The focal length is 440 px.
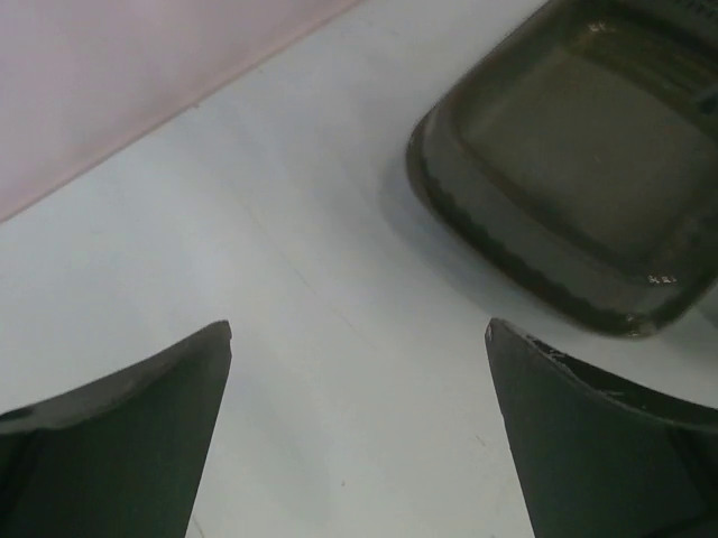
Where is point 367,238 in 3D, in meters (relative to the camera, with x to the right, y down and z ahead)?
(0.004, -0.033, 0.428)

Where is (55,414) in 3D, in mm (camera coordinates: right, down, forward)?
(-54, 25, 76)

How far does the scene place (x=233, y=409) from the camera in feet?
1.264

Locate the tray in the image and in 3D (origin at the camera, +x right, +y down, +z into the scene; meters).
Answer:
[583,168], at (0.216, -0.101, 0.425)

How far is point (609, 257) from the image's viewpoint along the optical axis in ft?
0.957

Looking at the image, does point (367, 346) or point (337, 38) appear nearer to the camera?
point (367, 346)

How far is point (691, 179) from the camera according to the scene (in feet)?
1.356

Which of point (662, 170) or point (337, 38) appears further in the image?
point (337, 38)

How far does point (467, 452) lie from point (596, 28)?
43.6cm

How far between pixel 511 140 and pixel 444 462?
31.4cm

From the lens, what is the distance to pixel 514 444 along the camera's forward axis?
12.5cm

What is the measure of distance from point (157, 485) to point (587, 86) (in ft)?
1.679

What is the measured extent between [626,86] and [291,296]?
402 millimetres

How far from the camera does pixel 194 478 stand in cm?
11.9

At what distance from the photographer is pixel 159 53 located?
1.473ft

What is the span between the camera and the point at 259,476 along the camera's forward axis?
365 millimetres

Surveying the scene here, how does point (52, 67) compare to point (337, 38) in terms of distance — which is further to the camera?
point (337, 38)

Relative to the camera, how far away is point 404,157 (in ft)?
1.490
